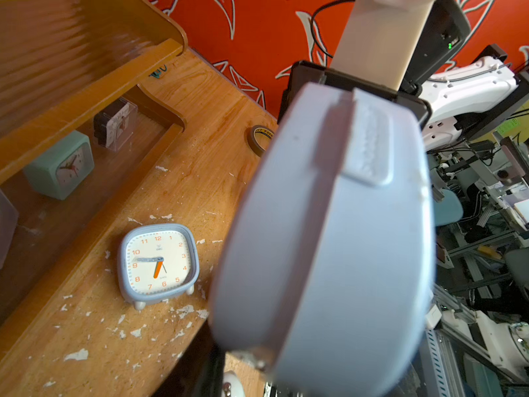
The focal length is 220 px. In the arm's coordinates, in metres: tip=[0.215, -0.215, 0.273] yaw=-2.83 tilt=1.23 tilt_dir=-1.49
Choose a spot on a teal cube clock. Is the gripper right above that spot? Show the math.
Teal cube clock: at (64, 164)
Going straight down, the gripper lands at: (155, 363)
Offset right in the picture ~ -0.160 m
Offset up in the picture ~ 0.161 m
Picture right, in the arm's axes = (cos(yaw), sin(yaw)) = (cos(-2.83), sin(-2.83)) = (-0.952, -0.307)
Picture up, in the arm's axes = (-sin(yaw), cos(yaw)) = (0.307, -0.952)
Move = offset right * picture right + offset up * picture up = -0.160 * (-0.952, -0.307) + 0.161 * (0.307, -0.952) = (0.202, -0.104) m
New position = tip + move = (0.215, -0.215) + (0.202, -0.104) = (0.417, -0.319) m
Distance to move = sqrt(0.202**2 + (-0.104)**2) = 0.227 m
Lined up (within 0.02 m)? 0.227 >= 0.02, so no
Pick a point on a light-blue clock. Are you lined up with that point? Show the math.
Light-blue clock: at (157, 258)
Going straight down, the gripper lands at: (155, 363)
Offset right in the picture ~ -0.036 m
Offset up in the picture ~ 0.102 m
Picture right, in the arm's axes = (cos(yaw), sin(yaw)) = (cos(-2.83), sin(-2.83)) = (-0.952, -0.307)
Picture up, in the arm's axes = (-sin(yaw), cos(yaw)) = (0.307, -0.952)
Move = offset right * picture right + offset up * picture up = -0.036 * (-0.952, -0.307) + 0.102 * (0.307, -0.952) = (0.066, -0.086) m
New position = tip + move = (0.215, -0.215) + (0.066, -0.086) = (0.281, -0.301) m
Distance to move = sqrt(0.066**2 + (-0.086)**2) = 0.108 m
Lined up (within 0.02 m)? 0.108 >= 0.02, so no
